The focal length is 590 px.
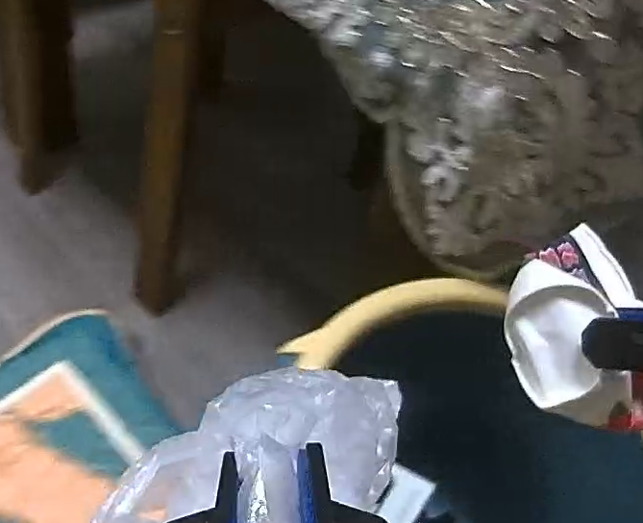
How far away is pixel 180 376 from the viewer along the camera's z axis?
61.3 centimetres

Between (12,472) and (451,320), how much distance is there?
11.49 inches

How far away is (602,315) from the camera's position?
21.0cm

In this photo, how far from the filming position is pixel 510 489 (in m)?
0.454

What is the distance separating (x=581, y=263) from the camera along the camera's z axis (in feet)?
0.837

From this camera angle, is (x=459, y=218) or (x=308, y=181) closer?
(x=459, y=218)

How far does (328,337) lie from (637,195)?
215mm

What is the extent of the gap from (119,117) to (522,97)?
818mm

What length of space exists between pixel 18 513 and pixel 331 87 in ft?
3.301

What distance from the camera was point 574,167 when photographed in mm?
316

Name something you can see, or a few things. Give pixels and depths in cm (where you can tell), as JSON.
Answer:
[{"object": "lace tablecloth", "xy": [516, 7]}, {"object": "wrapper", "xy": [550, 343], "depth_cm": 22.1}, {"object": "crumpled clear plastic bag", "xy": [276, 430]}]

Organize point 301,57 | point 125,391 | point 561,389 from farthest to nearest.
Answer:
point 301,57 > point 125,391 > point 561,389

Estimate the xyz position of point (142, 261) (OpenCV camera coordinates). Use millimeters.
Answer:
(-199, -2, 640)

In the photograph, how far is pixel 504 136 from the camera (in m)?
0.313

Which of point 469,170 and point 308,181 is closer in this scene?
point 469,170

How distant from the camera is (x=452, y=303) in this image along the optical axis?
1.265ft

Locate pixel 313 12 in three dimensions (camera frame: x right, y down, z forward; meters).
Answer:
(-0.003, -0.163, 0.362)

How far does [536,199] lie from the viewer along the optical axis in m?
0.332
